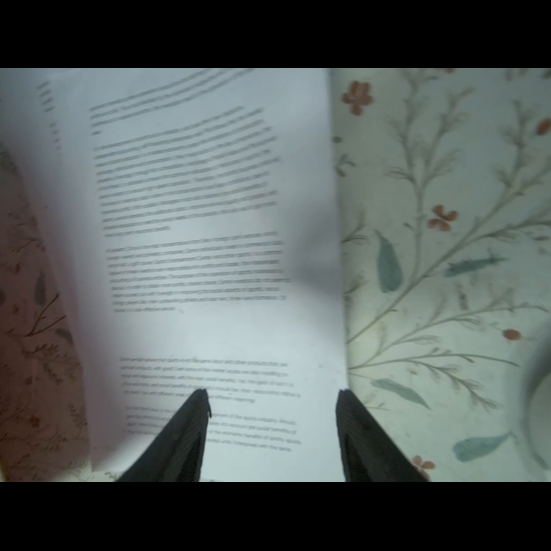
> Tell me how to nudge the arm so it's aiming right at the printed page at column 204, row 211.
Lining up the fingers on the printed page at column 204, row 211 means moving them 4.5 cm to the left and 4.8 cm up.
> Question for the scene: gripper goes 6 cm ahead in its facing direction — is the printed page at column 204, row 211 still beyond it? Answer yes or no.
Yes.
